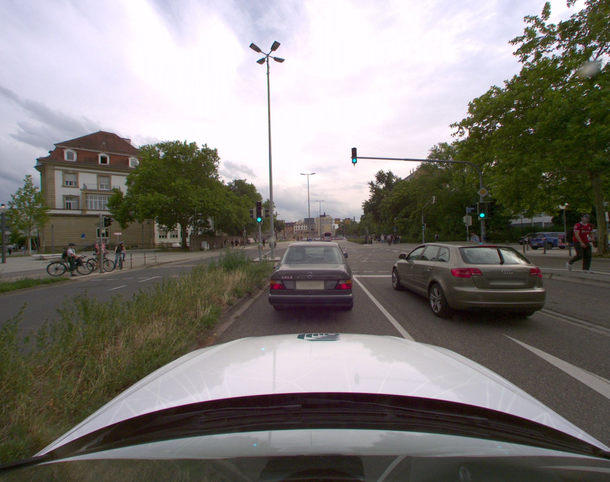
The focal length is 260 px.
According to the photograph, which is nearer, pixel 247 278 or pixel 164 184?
pixel 247 278

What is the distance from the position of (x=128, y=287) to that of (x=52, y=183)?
167 feet

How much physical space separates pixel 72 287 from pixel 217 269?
22.6ft

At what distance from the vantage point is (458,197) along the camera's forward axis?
33.9 metres

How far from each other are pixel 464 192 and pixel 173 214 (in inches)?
1695

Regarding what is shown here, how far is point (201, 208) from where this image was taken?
3746 centimetres

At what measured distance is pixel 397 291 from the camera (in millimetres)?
7141

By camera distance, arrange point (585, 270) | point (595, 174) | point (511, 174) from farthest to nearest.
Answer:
point (511, 174)
point (595, 174)
point (585, 270)

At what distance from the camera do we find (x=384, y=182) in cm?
7083

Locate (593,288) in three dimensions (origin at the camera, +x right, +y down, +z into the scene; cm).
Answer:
(770, 124, 659)

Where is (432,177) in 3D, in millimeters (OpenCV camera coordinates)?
(20701, -10117, 40547)

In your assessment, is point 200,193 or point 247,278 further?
point 200,193

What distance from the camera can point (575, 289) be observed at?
6561 millimetres

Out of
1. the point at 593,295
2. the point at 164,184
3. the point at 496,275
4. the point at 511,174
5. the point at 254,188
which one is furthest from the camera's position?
the point at 254,188

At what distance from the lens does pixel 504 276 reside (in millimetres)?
4220

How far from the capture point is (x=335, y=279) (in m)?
4.55

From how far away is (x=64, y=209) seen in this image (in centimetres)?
4263

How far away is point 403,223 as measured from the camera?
47.0m

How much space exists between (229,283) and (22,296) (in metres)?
7.68

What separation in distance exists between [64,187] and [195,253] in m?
30.9

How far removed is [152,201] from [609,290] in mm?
36614

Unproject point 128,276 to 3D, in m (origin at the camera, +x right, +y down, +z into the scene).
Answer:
(-8.47, 1.70, 12.88)

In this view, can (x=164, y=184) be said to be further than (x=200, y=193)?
Yes
